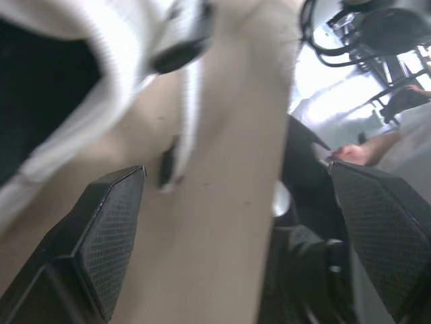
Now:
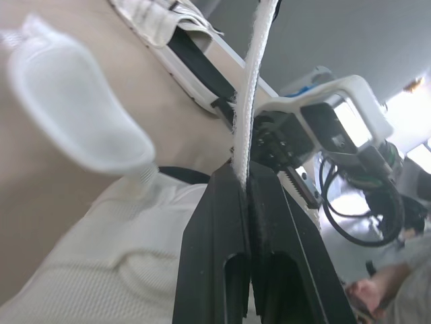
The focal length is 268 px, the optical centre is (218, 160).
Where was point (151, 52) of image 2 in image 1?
out of view
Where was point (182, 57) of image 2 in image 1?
out of view
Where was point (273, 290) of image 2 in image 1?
on the gripper
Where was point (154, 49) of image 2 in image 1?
out of view
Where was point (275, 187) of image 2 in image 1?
on the gripper
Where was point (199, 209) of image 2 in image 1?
on the gripper
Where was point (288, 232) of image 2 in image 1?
on the gripper
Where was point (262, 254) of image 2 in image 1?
on the gripper
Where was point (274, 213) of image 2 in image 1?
on the gripper
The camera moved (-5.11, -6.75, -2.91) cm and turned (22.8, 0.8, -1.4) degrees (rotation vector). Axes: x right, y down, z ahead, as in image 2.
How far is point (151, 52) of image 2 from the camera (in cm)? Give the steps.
Match in image 1: out of view, so can't triangulate
Estimated depth ≈ 35.9 cm
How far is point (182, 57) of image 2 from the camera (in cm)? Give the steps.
Match in image 1: out of view, so can't triangulate
Estimated depth ≈ 34.6 cm
